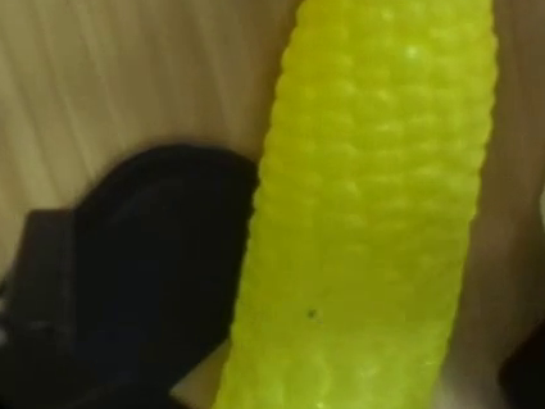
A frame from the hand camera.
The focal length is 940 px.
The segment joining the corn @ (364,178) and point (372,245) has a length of 0.013 m.
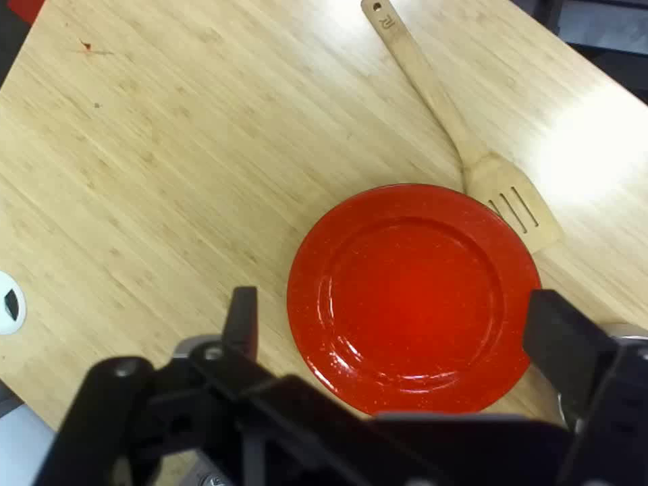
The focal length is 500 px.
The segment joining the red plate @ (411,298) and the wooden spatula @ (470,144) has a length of 0.171 m.
